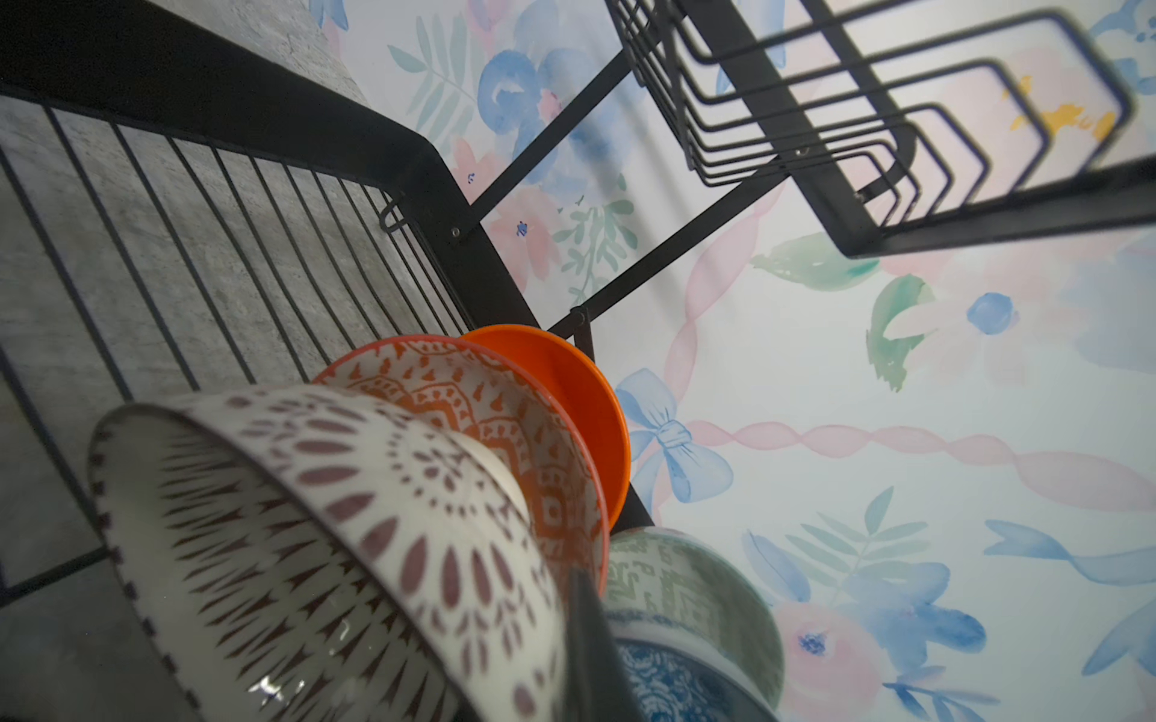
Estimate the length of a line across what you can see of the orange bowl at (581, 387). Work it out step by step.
Physical size ≈ 8.8 cm
Edges: (508, 324), (629, 482)
Apparent size = √((629 − 508)² + (482 − 324)²) = 199 px
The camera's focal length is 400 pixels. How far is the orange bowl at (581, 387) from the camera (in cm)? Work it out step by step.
Distance from the camera = focal length × physical size / apparent size = 400 × 8.8 / 199 = 17.7 cm
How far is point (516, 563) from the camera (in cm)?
6.2
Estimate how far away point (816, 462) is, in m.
0.370
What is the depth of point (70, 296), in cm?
14.1
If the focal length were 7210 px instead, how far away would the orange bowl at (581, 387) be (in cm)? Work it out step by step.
Distance from the camera = focal length × physical size / apparent size = 7210 × 8.8 / 199 = 318.8 cm
